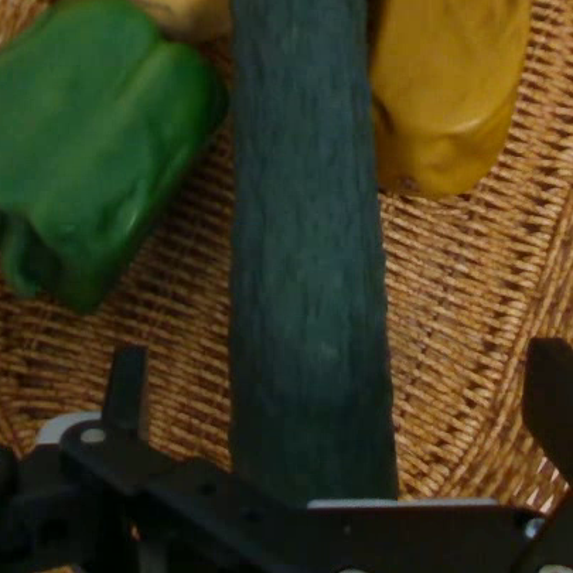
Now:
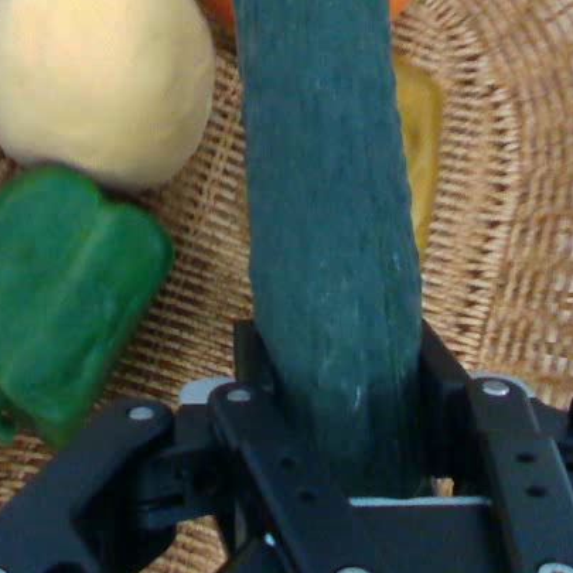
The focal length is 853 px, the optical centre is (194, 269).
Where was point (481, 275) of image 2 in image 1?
[555, 172]
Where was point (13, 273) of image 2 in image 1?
[53, 101]
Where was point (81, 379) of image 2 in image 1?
[120, 226]
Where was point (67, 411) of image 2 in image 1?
[102, 259]
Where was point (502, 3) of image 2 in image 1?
out of view
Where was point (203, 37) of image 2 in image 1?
out of view
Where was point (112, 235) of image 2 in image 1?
[165, 73]
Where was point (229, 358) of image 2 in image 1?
hidden
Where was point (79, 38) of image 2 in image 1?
out of view
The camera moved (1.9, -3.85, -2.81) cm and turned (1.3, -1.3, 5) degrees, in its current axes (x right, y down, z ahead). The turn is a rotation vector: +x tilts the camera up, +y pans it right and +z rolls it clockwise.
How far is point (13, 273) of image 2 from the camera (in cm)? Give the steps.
Match in image 1: (53, 101)
Lens distortion: small
Corrected for the turn = (53, 101) rotated by (-1.3, 1.3, -5) degrees = (60, 134)
Disparity in y = 134 - 273 = -139 px
Pixels from centre = 134 - 269 = -135 px
Depth = (focal length · move down - pixels from centre · move ahead) / disparity = (853 · (-3.85) - (-135) · (-2.81)) / (-139) = (-3284.05 - 379.35) / (-139) = -3663.4 / (-139) = 26.4 cm
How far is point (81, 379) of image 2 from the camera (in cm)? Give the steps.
Match in image 1: (120, 226)
Lens distortion: small
Corrected for the turn = (120, 226) rotated by (-1.3, 1.3, -5) degrees = (137, 251)
Disparity in y = 251 - 379 = -128 px
Pixels from centre = 251 - 269 = -18 px
Depth = (focal length · move down - pixels from centre · move ahead) / disparity = (853 · (-3.85) - (-18) · (-2.81)) / (-128) = (-3284.05 - 50.58) / (-128) = -3334.63 / (-128) = 26.1 cm
